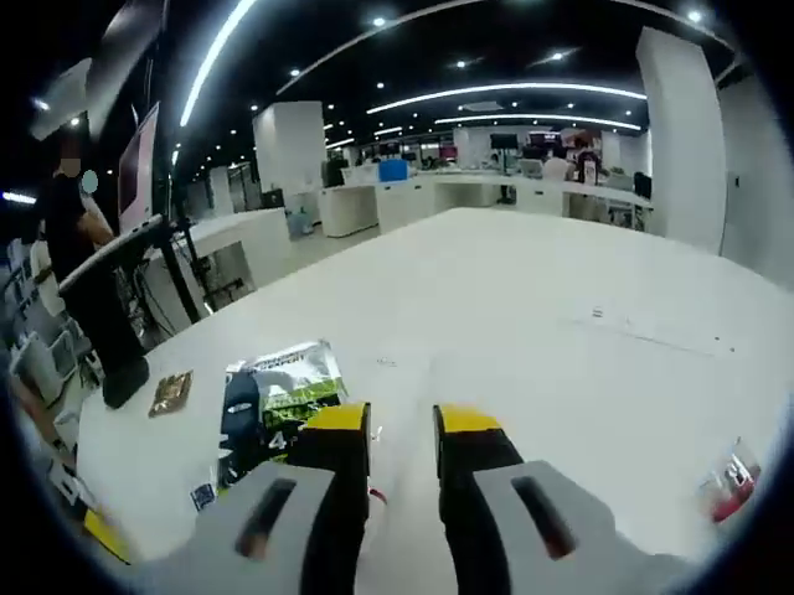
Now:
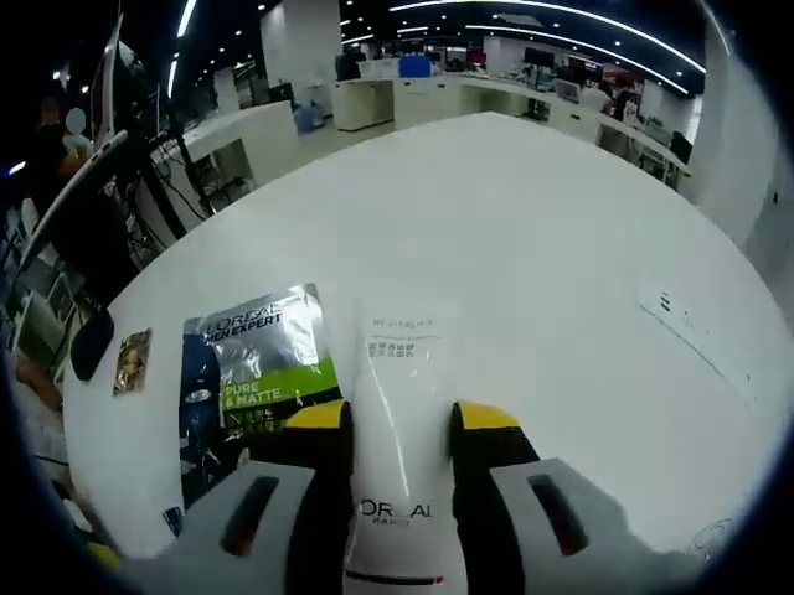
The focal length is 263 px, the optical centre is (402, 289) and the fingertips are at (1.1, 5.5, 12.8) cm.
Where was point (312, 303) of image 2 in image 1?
[326, 349]
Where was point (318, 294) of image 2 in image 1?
[330, 346]
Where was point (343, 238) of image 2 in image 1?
[344, 313]
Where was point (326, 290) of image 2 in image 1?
[336, 346]
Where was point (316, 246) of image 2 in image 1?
[326, 318]
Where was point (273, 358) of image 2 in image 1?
[301, 380]
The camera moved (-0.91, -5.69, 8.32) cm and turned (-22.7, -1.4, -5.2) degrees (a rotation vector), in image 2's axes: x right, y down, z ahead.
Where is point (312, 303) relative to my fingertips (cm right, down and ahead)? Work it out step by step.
In image 1: (326, 349)
Lens distortion: small
Without the rotation = (326, 349) rotated by (22.7, 1.4, 5.2) degrees = (333, 237)
Shift in y = 237 - 303 = -66 px
Pixels from centre = 237 - 289 = -52 px
Depth = (focal length * move down - pixels from centre * move ahead) / shift = (263 * (-5.69) - (-52) * 8.32) / (-66) = (-1496.47 - (-432.64)) / (-66) = -1063.83 / (-66) = 16.1 cm
Right of the camera ≈ -5.8 cm
Down from the camera ≈ 0.9 cm
From the fingertips = (right, down, depth) - fingertips = (-5.8, 0.9, 16.1) - (1.1, 5.5, 12.8) = (-6.9, -4.6, 3.3) cm
Would the fingertips close on that exact spot? no
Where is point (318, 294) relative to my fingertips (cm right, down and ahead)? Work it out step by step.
In image 1: (330, 346)
Lens distortion: small
Without the rotation = (330, 346) rotated by (22.7, 1.4, 5.2) degrees = (337, 234)
Shift in y = 234 - 294 = -60 px
Pixels from centre = 234 - 289 = -55 px
Depth = (focal length * move down - pixels from centre * move ahead) / shift = (263 * (-5.69) - (-55) * 8.32) / (-60) = (-1496.47 - (-457.6)) / (-60) = -1038.87 / (-60) = 17.3 cm
Right of the camera ≈ -5.7 cm
Down from the camera ≈ 0.3 cm
From the fingertips = (right, down, depth) - fingertips = (-5.7, 0.3, 17.3) - (1.1, 5.5, 12.8) = (-6.8, -5.2, 4.5) cm
Would the fingertips close on that exact spot? no
